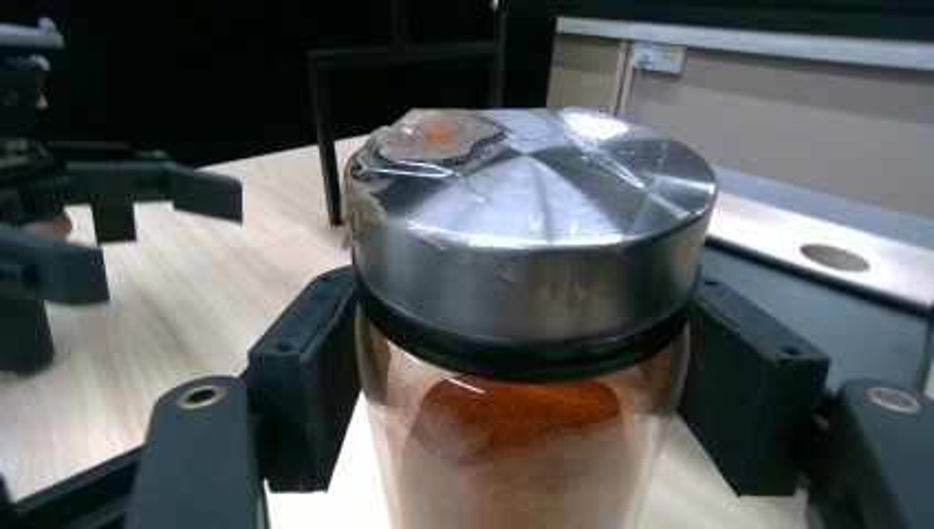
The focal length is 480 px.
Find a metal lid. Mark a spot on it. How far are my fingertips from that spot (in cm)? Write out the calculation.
Where the fingertips would meet: at (504, 292), depth ≈ 11.2 cm
Metal lid: at (529, 212), depth ≈ 6.7 cm
Forward = object depth - fingertip depth = 6.7 - 11.2 = -4.5 cm
Right of the fingertips ≈ 0.0 cm
Down from the fingertips ≈ -1.4 cm
Total distance = sqrt(forward^2 + right^2 + down^2) = sqrt((-4.5)^2 + 0.0^2 + (-1.4)^2) = 4.7 cm
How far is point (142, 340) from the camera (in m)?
0.329
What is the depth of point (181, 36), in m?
1.181
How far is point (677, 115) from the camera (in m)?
1.723
